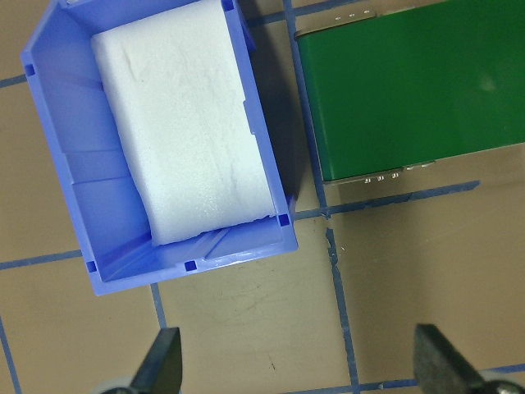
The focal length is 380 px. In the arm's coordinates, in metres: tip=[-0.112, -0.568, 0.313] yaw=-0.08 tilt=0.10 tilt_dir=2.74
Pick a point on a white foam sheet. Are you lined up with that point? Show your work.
White foam sheet: pixel (168, 69)
Spot straight below the gripper: (299, 247)
Gap right in the picture ≈ -0.148 m
Gap up in the picture ≈ 0.185 m
Picture right, in the arm's axes = (cos(yaw), sin(yaw)) = (cos(-0.08), sin(-0.08)) = (0.997, -0.080)
Picture up, in the arm's axes = (-sin(yaw), cos(yaw)) = (0.080, 0.997)
Move = gap right * picture right + gap up * picture up = -0.148 * (0.997, -0.080) + 0.185 * (0.080, 0.997) = (-0.133, 0.196) m
Goal = tip + move = (-0.112, -0.568) + (-0.133, 0.196) = (-0.245, -0.372) m
Distance to move = sqrt((-0.133)^2 + 0.196^2) = 0.237 m
Lined up (within 0.02 m)? 0.237 >= 0.02, so no
